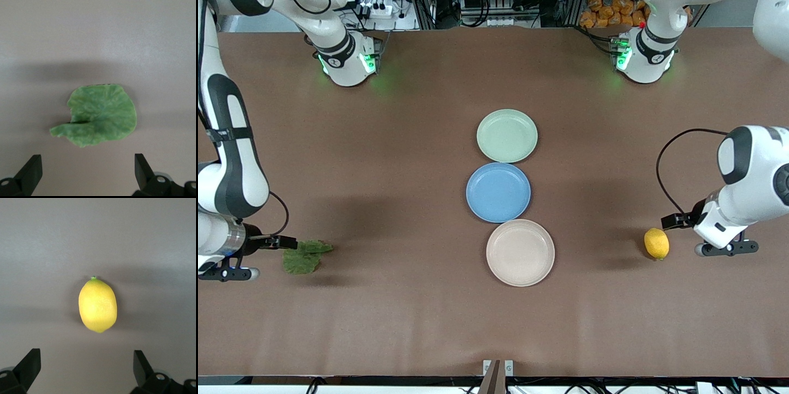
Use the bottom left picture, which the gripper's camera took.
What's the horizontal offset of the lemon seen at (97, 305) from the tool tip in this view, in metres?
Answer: Right: 0.010 metres.
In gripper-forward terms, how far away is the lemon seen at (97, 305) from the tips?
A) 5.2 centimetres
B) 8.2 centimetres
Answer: B
